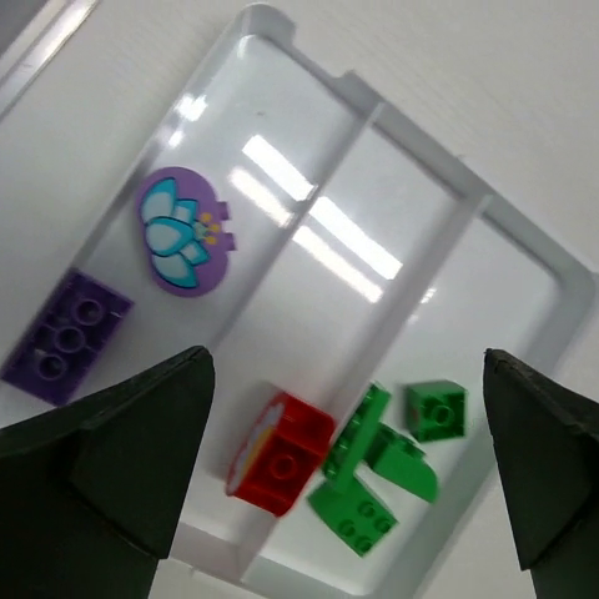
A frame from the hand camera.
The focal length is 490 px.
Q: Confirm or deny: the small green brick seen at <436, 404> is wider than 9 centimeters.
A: no
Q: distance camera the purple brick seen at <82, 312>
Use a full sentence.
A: Seen from the camera, the purple brick seen at <82, 312> lies at a depth of 23.9 centimeters.
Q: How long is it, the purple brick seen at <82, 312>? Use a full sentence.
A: Taking its longest dimension, the purple brick seen at <82, 312> measures about 6.3 centimeters.
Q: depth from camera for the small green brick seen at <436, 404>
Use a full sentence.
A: In camera coordinates, the small green brick seen at <436, 404> has a depth of 30.2 centimeters.
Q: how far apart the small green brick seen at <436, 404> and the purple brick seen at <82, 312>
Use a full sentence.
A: The distance separating the small green brick seen at <436, 404> and the purple brick seen at <82, 312> is roughly 20.2 centimeters.
